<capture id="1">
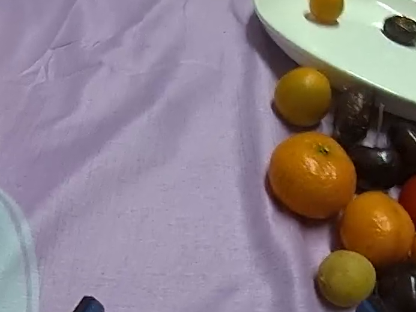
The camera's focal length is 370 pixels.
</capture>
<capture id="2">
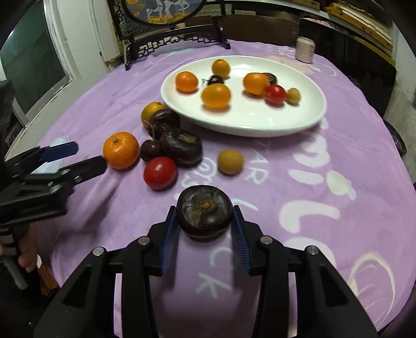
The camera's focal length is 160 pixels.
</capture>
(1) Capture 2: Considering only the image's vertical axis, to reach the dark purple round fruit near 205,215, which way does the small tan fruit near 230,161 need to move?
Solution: down
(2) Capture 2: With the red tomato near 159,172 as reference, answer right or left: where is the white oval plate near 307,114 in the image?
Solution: right
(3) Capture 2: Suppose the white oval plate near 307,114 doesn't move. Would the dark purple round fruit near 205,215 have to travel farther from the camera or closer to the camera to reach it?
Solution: farther
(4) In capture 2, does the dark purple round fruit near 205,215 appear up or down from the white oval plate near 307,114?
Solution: down
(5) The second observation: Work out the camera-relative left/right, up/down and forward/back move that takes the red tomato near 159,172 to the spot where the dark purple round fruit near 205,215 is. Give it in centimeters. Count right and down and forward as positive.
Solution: [+4.1, +2.8, -3.3]
